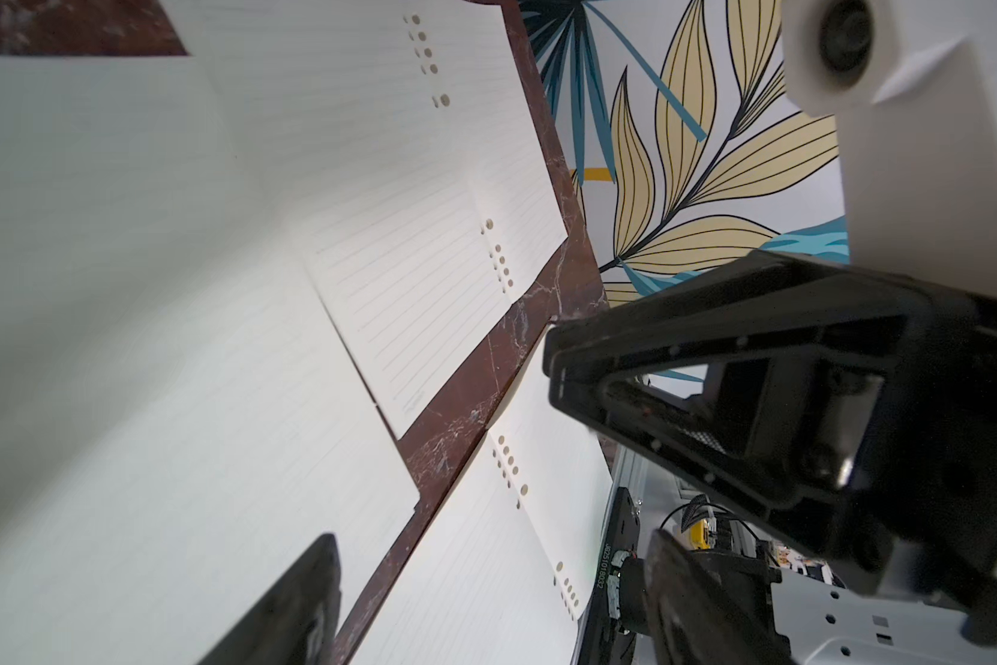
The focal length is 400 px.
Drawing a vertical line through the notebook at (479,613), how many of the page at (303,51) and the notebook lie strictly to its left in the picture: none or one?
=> one
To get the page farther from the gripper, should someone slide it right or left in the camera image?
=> left
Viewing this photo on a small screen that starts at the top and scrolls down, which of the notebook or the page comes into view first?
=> the page
